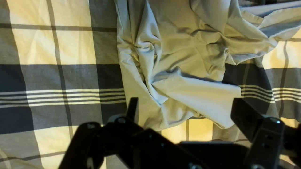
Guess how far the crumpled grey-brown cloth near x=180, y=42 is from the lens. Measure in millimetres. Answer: 403 millimetres
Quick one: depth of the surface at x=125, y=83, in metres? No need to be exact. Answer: 0.41 metres
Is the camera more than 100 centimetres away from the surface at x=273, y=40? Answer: No
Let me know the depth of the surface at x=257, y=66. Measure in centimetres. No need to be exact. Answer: 45 centimetres
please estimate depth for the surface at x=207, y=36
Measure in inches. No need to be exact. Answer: 16 inches
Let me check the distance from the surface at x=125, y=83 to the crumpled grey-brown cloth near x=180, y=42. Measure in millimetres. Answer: 161 millimetres
